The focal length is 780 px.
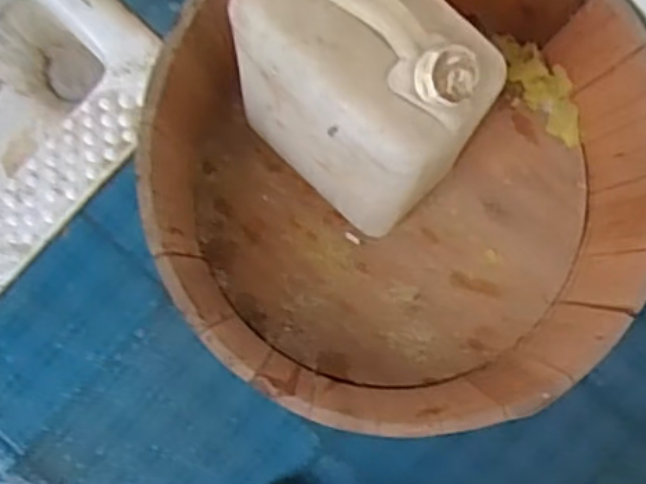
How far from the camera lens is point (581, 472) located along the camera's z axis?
101.5cm

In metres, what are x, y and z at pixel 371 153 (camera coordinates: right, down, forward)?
(0.044, -0.080, 0.739)

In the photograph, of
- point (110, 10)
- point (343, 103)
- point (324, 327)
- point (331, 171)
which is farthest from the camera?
point (110, 10)

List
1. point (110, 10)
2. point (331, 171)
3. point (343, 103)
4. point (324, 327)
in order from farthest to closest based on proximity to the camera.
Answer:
point (110, 10)
point (324, 327)
point (331, 171)
point (343, 103)

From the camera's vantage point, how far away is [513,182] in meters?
1.03

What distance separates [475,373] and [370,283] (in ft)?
0.57

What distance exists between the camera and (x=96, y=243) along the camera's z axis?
3.480 ft

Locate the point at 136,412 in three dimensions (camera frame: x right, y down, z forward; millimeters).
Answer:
(-254, 232, 1039)

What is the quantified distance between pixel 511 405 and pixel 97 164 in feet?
2.07

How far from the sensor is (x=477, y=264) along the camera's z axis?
1017 millimetres

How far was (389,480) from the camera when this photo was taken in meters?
1.03

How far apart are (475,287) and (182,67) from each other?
0.45 metres

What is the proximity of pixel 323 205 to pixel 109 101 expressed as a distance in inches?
13.00

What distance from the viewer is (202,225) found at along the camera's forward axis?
3.323ft

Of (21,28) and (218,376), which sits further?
(21,28)

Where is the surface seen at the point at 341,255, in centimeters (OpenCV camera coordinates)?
(2.3, 1.9, 101.3)

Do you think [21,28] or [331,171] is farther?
[21,28]

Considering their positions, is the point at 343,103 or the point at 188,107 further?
the point at 188,107

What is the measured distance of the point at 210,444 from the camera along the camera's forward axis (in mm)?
1028

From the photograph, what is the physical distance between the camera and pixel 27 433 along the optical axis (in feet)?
3.32

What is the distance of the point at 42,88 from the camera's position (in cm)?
122.8

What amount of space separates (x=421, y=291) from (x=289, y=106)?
1.026 feet

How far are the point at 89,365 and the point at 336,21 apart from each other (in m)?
0.58
